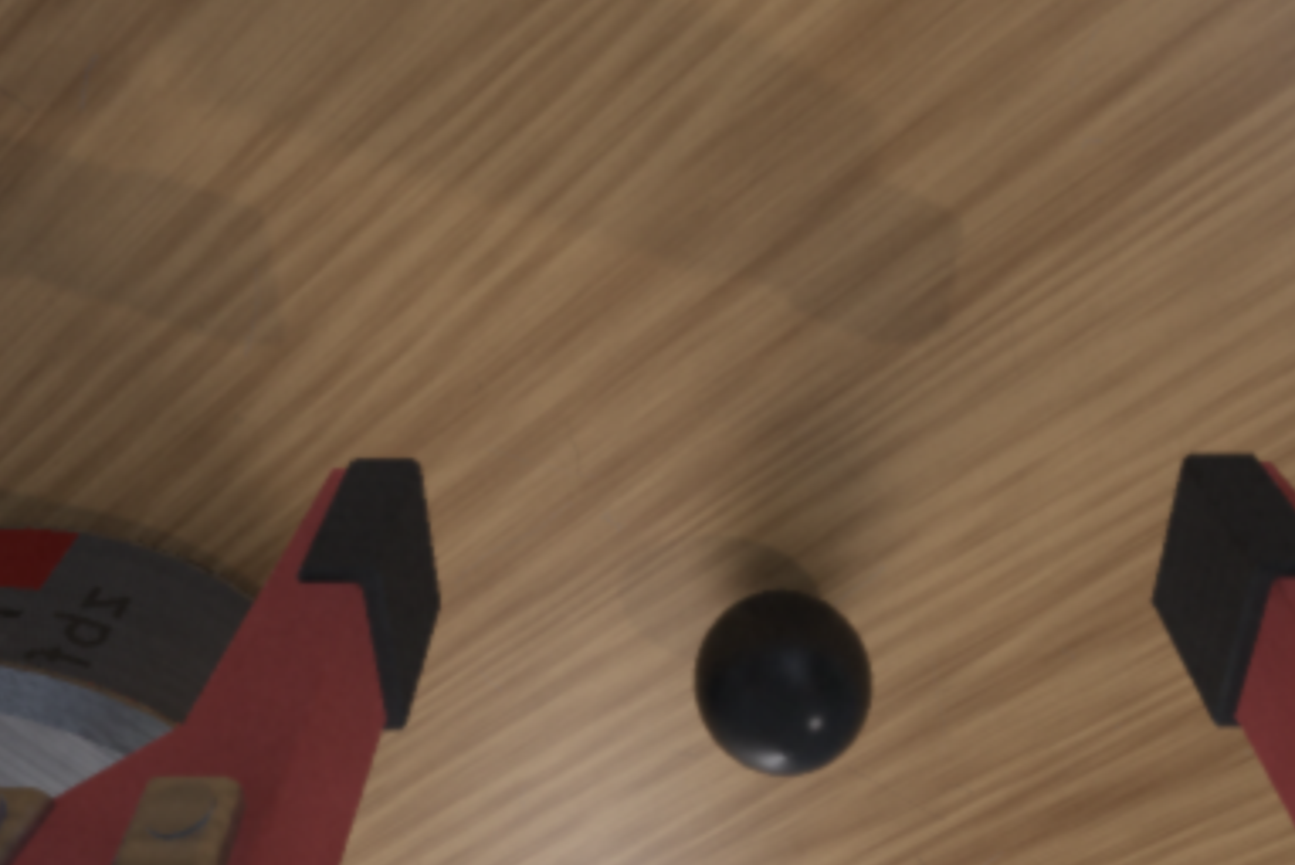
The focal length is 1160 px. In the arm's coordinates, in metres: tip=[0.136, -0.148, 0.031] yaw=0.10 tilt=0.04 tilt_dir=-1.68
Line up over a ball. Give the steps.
Ball: at (784, 683)
Going straight down, the gripper lands at: (777, 341)
Offset right in the picture ≈ 0.000 m
Offset up in the picture ≈ -0.042 m
Picture right, in the arm's axes = (cos(yaw), sin(yaw)) = (cos(0.10), sin(0.10)) = (0.995, 0.100)
Picture up, in the arm's axes = (-sin(yaw), cos(yaw)) = (-0.100, 0.995)
Move = offset right × picture right + offset up × picture up = 0.000 × (0.995, 0.100) + (-0.042) × (-0.100, 0.995) = (0.004, -0.042) m
New position = tip + move = (0.136, -0.148) + (0.004, -0.042) = (0.140, -0.190) m
Length of the move = √(0.004² + (-0.042)²) = 0.042 m
Lined up to begin with (within 0.02 m)? 0.042 ≥ 0.02, so no
